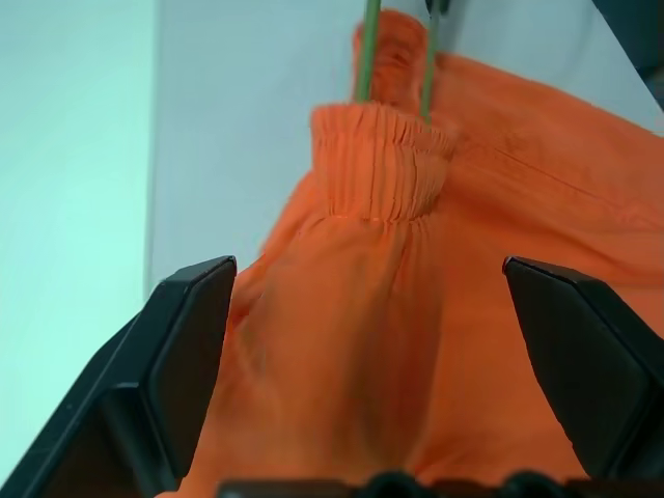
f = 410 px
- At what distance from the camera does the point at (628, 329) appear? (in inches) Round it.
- Roughly 3 in.
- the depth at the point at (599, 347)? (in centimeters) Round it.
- Roughly 7 cm.
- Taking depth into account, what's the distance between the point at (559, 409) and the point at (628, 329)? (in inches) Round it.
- Roughly 1 in.
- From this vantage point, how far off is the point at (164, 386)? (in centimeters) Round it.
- Roughly 6 cm.
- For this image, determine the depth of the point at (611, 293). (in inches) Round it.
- Roughly 3 in.
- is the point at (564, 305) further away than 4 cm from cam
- Yes.
